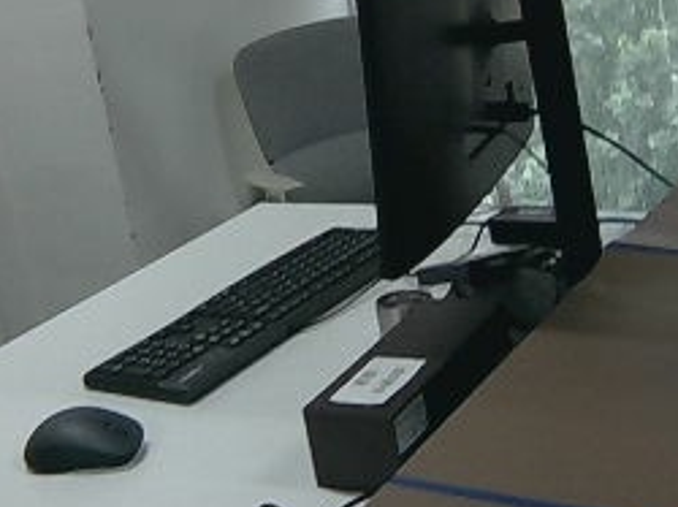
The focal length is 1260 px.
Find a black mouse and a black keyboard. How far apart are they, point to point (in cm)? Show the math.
Black mouse: at (85, 437), depth ≈ 104.8 cm
Black keyboard: at (324, 269), depth ≈ 135.3 cm
Offset in the image plane ≈ 21.1 cm
Depth offset = 135.3 - 104.8 = 30.5 cm
Distance = √(offset in the image plane² + depth offset²) = √(21.1² + 30.5²) = 37.1 cm
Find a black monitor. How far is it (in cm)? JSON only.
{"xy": [465, 44], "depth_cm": 116.4}
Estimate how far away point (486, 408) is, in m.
0.827
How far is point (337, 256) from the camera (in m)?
1.392
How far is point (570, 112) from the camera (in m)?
1.229
